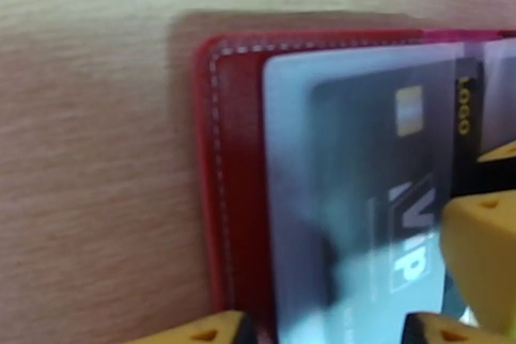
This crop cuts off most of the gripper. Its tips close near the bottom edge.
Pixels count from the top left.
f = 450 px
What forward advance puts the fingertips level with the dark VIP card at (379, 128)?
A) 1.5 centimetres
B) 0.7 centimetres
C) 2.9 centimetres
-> C
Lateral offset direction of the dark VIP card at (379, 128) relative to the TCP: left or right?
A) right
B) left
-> A
